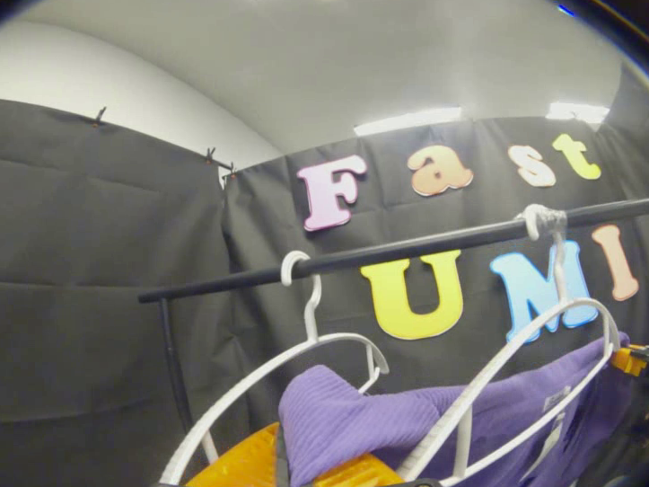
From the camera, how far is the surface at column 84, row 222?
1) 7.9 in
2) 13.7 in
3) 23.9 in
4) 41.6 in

3) 23.9 in

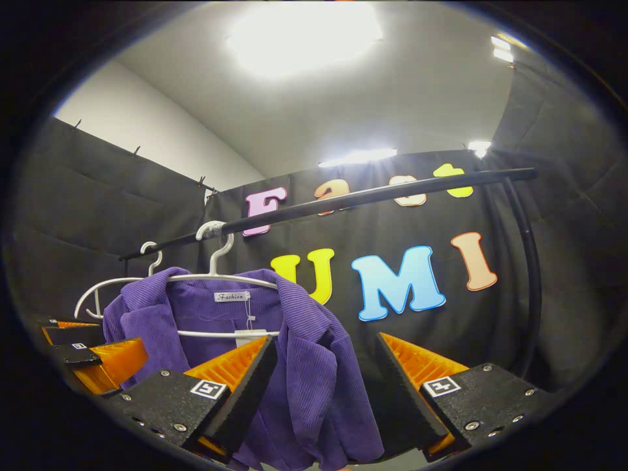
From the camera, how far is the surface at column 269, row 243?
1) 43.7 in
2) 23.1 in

1) 43.7 in

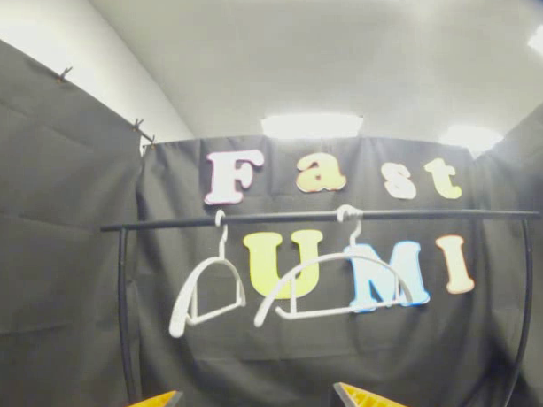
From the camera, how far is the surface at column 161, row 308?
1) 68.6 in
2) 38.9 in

2) 38.9 in

